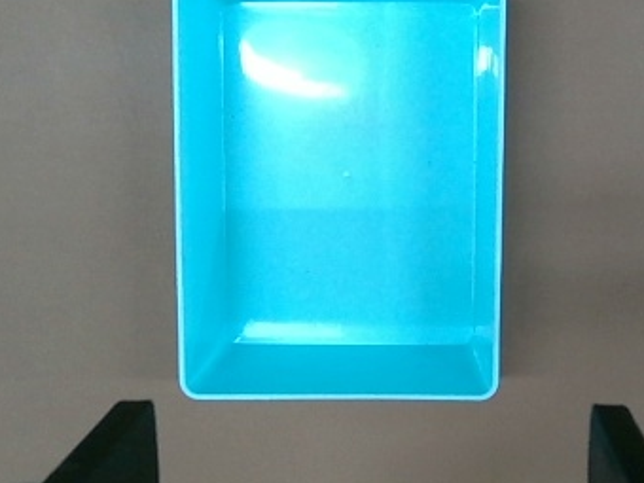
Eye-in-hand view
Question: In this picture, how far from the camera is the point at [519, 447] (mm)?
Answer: 670 millimetres

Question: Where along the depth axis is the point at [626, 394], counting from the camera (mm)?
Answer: 651 millimetres

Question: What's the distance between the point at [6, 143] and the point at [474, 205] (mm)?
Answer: 410 millimetres

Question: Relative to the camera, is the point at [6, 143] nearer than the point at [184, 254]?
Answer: No

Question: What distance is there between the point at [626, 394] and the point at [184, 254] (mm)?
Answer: 406 millimetres

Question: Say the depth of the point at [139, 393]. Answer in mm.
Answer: 698 millimetres

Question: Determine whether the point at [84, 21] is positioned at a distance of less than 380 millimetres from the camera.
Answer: No

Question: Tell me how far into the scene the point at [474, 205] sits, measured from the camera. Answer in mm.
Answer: 635 millimetres

